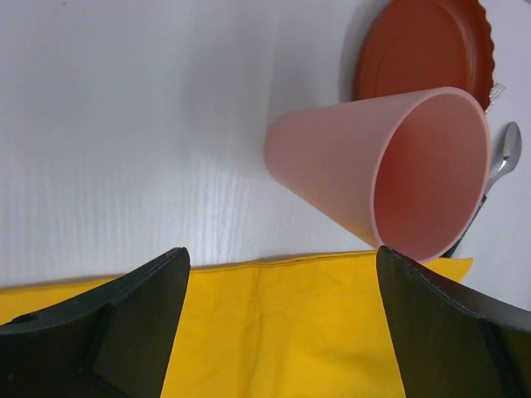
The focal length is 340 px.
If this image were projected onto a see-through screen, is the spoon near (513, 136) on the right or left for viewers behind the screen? left
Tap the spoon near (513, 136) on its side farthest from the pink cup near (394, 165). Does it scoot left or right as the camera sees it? left
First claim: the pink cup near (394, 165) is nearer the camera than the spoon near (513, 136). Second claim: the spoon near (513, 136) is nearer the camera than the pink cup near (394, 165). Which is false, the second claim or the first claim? the second claim
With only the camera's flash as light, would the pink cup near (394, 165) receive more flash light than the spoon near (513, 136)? yes
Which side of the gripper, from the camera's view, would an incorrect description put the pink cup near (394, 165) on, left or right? left
